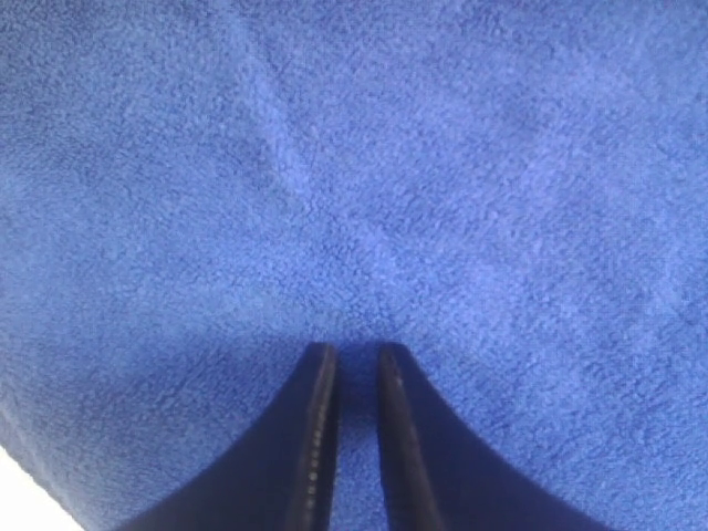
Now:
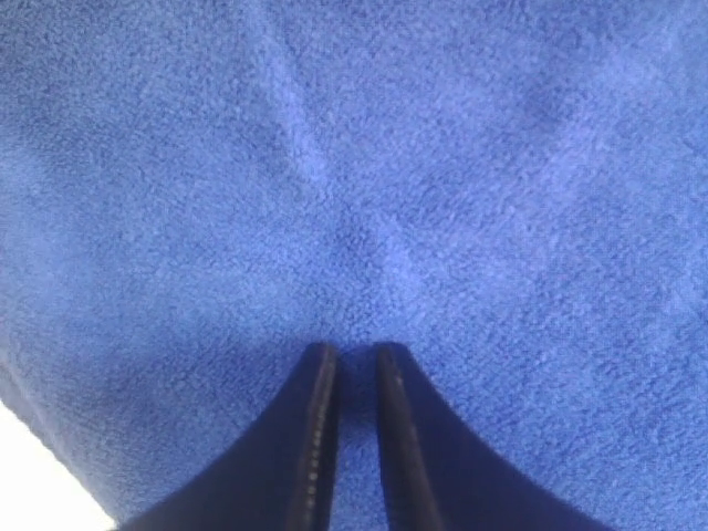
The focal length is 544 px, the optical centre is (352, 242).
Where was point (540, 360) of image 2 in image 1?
[530, 362]
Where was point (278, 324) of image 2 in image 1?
[266, 333]
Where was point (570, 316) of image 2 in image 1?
[557, 319]
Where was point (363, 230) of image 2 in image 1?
[351, 239]
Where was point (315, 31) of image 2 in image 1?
[297, 48]
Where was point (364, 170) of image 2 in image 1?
[349, 182]
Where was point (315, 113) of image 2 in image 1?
[299, 128]
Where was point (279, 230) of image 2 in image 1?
[265, 243]
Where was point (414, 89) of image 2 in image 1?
[395, 102]
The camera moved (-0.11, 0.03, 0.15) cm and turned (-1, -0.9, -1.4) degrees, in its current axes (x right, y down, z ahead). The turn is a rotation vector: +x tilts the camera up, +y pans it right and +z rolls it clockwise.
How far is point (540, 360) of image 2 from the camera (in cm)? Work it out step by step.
Same point in image 1: (530, 362)
Lens distortion: small
Without the rotation = (530, 362) rotated by (1, 0.9, 1.4) degrees = (536, 357)
Parallax in x = 536 − 540 = -4 px, too small to triangulate
Estimated depth ≈ 11.7 cm
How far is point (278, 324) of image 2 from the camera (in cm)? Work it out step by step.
Same point in image 1: (266, 333)
Lens distortion: small
Without the rotation = (266, 333) rotated by (1, 0.9, 1.4) degrees = (273, 321)
Parallax in x = 273 − 278 = -5 px, too small to triangulate
Estimated depth ≈ 12.1 cm
